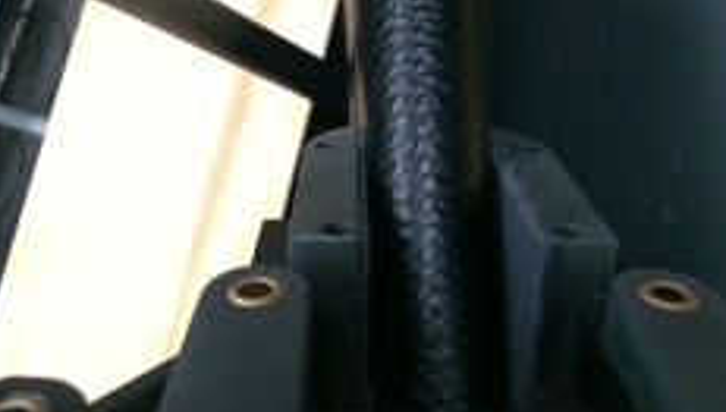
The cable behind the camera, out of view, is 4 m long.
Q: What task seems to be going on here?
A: A gripper seems to be gripping or closing around an upright object between its jaws.
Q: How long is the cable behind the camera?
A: 4 m
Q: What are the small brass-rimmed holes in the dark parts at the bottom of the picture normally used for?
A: Holding screws or pins
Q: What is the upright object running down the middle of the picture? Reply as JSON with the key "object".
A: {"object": "dark post with a shiny, textured surface"}
Q: Check whether the distance from the camera to the textured black post at <419, 55> is below 20 cm. Format: JSON
A: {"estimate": true}
Q: Say the depth of the spot at <67, 250>. Give it in cm. Format: JSON
A: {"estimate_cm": 31.9}
